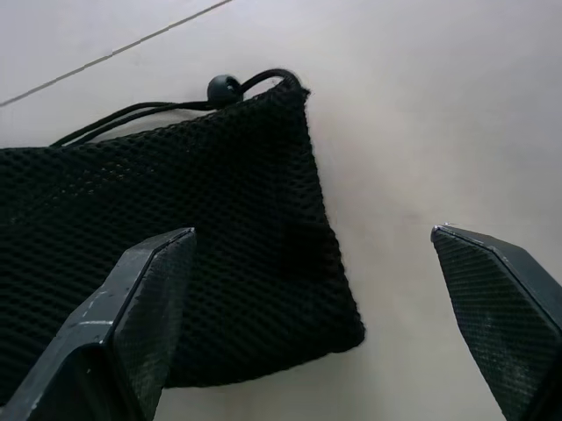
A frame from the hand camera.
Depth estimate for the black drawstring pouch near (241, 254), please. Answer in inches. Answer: roughly 5.2 inches
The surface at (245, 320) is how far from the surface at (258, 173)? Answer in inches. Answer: roughly 2.2 inches
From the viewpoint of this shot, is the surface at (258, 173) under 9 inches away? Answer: yes
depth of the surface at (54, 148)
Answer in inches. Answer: roughly 5.6 inches
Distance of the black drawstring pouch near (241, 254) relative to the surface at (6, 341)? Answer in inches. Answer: roughly 3.4 inches
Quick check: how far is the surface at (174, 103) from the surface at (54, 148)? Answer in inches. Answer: roughly 2.1 inches
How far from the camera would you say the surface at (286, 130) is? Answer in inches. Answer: roughly 5.5 inches
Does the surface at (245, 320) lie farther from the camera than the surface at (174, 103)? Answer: no
